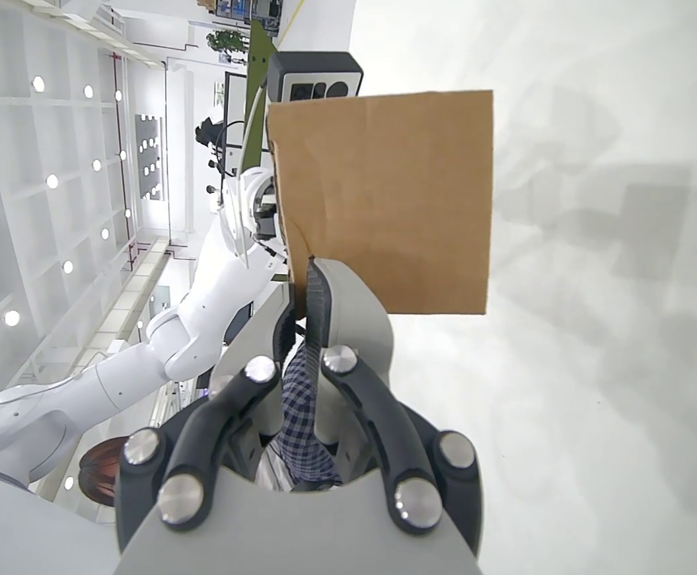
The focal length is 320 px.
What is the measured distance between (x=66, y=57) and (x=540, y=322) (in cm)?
711.1

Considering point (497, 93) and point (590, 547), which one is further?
point (497, 93)

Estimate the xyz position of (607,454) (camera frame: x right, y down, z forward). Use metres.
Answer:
(0.137, 0.088, 0.171)

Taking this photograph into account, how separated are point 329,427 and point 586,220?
0.612 ft

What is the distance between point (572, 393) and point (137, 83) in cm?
784.1

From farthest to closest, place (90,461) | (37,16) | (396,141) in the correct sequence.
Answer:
(37,16) → (90,461) → (396,141)

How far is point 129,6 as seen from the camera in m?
3.816

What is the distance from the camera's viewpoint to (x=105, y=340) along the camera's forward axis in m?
5.005

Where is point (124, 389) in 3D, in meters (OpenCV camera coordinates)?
(-0.369, 0.169, 0.465)

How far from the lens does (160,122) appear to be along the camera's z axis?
18.474ft

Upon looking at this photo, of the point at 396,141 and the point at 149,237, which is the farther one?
the point at 149,237

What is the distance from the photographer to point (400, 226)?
134 millimetres

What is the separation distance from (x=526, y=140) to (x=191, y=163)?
272.58 inches

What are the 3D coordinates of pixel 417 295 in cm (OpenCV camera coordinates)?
(2.9, 0.4, 14.4)

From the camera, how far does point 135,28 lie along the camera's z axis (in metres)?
4.905

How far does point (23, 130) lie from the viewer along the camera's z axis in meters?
3.553

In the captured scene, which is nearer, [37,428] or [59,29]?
[37,428]

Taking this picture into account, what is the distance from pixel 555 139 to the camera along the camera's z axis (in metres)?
0.200

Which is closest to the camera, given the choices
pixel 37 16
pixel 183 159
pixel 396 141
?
pixel 396 141

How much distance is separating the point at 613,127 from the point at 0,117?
5898 millimetres

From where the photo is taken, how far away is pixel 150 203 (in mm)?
6063

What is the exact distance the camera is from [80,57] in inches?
174.44

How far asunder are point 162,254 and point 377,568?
23.576 ft
